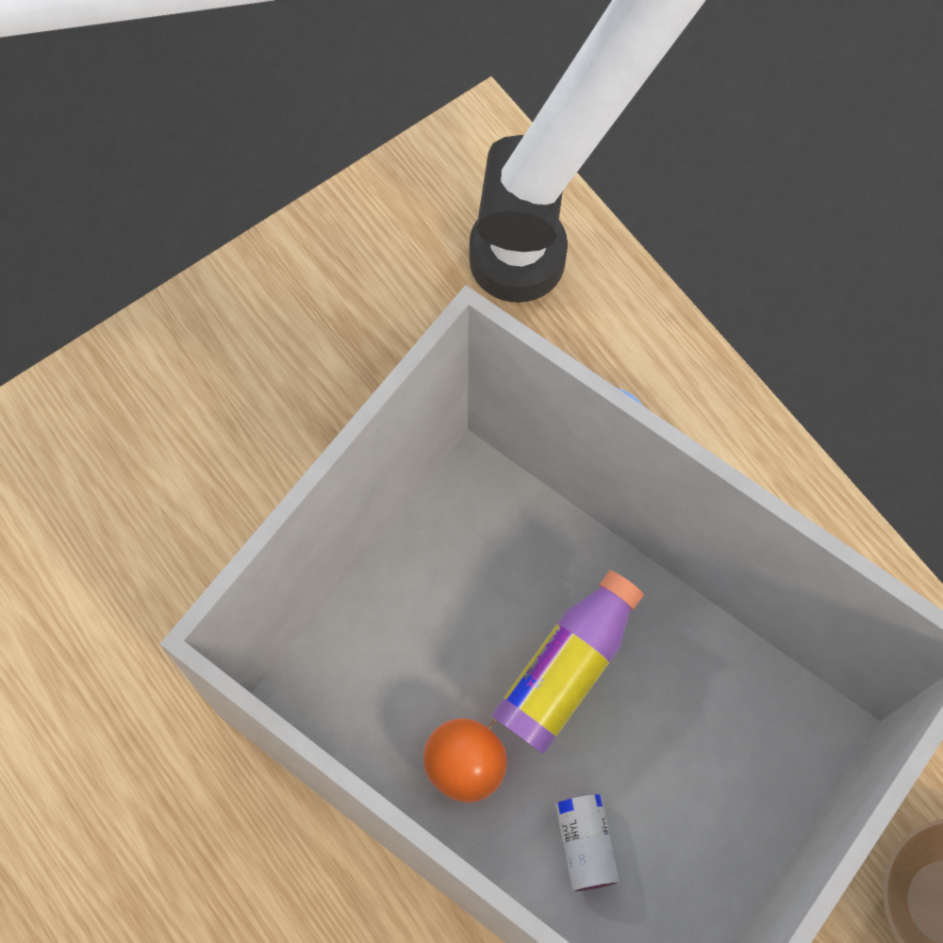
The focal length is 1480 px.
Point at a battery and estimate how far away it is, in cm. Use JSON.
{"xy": [587, 842], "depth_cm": 101.7}
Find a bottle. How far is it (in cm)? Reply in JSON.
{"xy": [569, 663], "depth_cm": 101.8}
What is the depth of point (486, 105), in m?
1.26
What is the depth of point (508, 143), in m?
1.10
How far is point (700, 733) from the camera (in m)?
1.08
